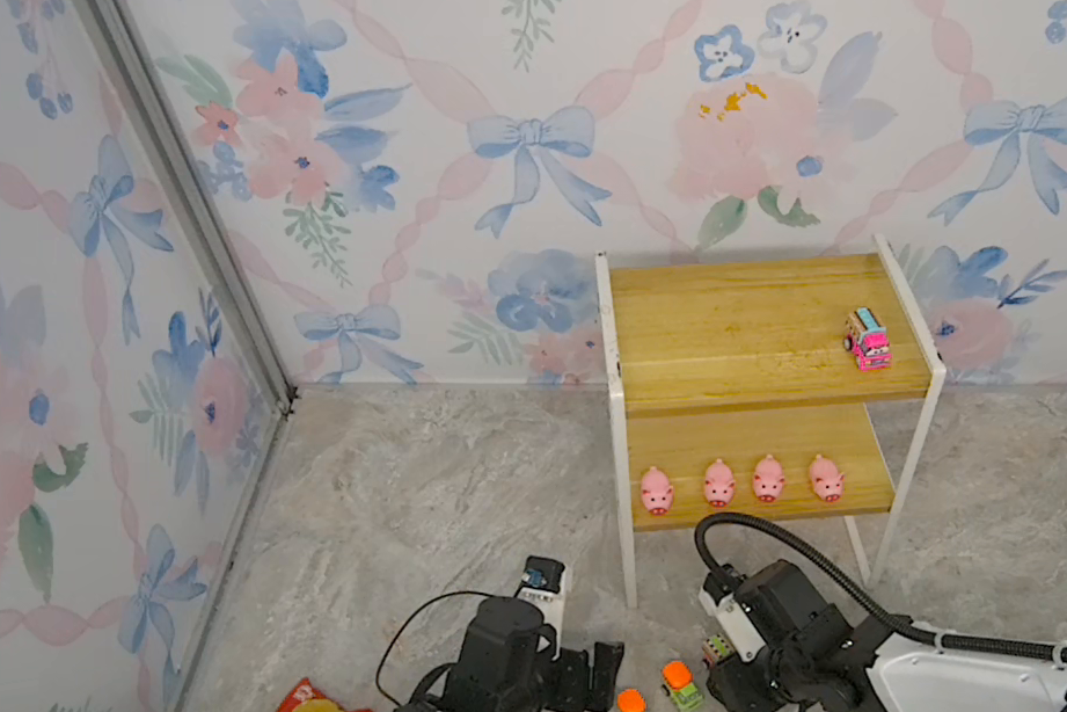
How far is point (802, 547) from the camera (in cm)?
68.8
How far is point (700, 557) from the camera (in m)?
0.810
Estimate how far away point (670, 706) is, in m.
0.927
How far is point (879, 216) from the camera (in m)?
1.053
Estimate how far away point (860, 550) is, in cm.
105.8
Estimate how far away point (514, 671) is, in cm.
71.4
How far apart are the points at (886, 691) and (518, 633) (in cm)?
29.2
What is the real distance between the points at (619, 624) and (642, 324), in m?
0.361
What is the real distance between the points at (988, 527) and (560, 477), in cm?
54.6
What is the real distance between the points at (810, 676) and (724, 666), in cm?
13.0
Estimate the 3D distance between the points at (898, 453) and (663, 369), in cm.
49.8
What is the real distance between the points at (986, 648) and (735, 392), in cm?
30.2
